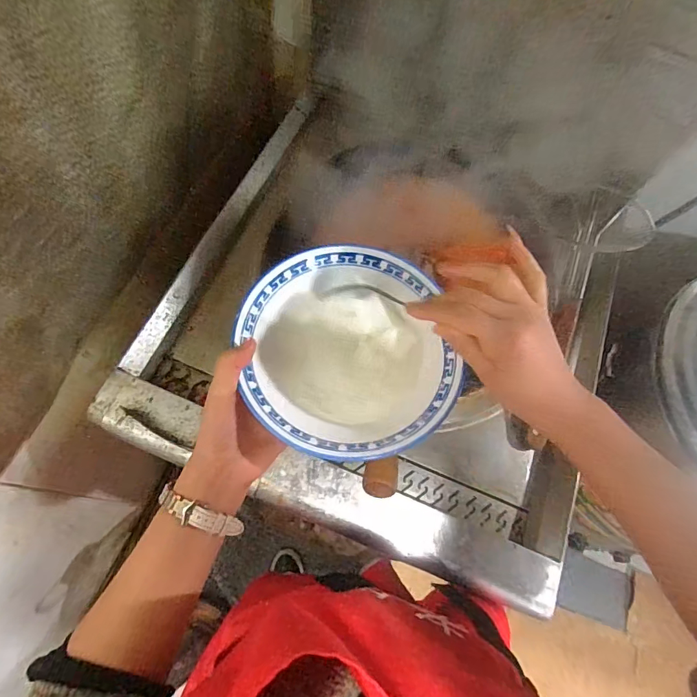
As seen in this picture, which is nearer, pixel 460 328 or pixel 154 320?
pixel 460 328

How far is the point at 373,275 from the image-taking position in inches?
16.46

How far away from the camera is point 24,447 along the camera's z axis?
27.20 inches

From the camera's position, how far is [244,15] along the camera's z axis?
0.804 m

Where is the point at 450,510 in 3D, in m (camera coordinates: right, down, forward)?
(0.156, 0.246, 0.667)

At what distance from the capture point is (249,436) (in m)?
0.377

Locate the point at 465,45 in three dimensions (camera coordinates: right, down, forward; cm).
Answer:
(16.1, -41.6, 60.3)

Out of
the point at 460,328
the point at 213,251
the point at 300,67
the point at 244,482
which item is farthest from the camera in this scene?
the point at 300,67

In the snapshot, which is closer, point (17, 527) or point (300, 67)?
point (17, 527)

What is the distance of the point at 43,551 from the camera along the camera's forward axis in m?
0.868

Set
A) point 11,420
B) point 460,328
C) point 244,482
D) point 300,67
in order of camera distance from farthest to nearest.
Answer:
point 300,67 → point 11,420 → point 244,482 → point 460,328

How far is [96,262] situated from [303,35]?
25.60 inches

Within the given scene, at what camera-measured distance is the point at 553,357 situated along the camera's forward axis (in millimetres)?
326

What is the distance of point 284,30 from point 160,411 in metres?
0.805

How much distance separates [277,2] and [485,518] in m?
1.014

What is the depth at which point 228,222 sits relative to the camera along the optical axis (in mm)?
789

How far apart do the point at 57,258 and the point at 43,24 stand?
27.7 cm

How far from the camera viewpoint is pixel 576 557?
1.332 meters

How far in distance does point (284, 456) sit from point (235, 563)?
148 millimetres

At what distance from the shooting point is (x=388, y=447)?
352 millimetres

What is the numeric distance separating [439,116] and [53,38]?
1.614 feet

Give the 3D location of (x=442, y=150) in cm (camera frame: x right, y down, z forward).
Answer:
(14.6, -30.6, 67.9)

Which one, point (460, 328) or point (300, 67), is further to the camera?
point (300, 67)
